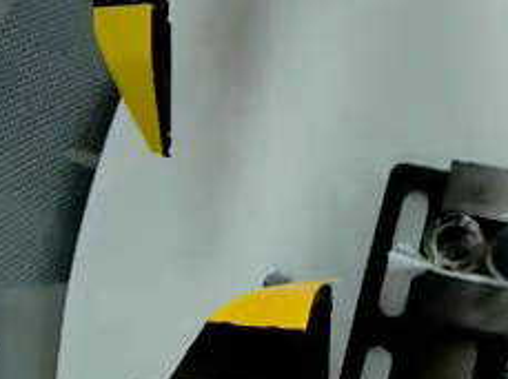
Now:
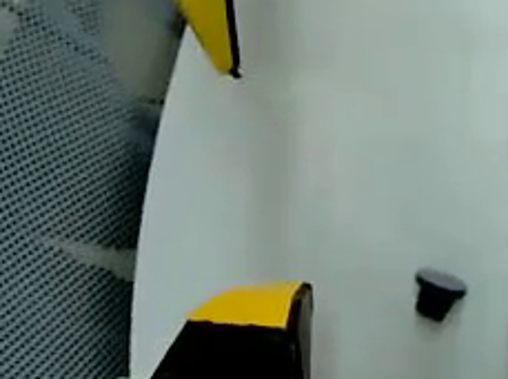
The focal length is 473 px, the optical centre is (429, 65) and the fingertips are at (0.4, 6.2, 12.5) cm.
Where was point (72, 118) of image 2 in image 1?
[69, 55]
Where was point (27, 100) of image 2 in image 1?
[30, 44]
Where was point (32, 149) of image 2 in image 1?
[31, 83]
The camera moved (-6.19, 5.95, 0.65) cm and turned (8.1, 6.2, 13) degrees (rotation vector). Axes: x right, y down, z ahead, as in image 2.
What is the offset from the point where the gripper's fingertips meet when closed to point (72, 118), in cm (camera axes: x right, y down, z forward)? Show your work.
Same point in image 1: (69, 55)
Lens distortion: too large to triangulate
Estimated depth ≈ 21.0 cm
Right of the camera ≈ -20.2 cm
Down from the camera ≈ 3.0 cm
From the fingertips = (right, down, depth) − fingertips = (-20.2, 3.0, 21.0) − (0.4, 6.2, 12.5) = (-20.6, -3.2, 8.5) cm
Would closing now pinch that exact spot? no
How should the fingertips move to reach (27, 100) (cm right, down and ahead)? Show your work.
Same point in image 1: (30, 44)
Lens distortion: too large to triangulate
Estimated depth ≈ 18.9 cm
Right of the camera ≈ -22.1 cm
Down from the camera ≈ 1.9 cm
From the fingertips = (right, down, depth) − fingertips = (-22.1, 1.9, 18.9) − (0.4, 6.2, 12.5) = (-22.5, -4.3, 6.4) cm
Would closing now pinch that exact spot? no
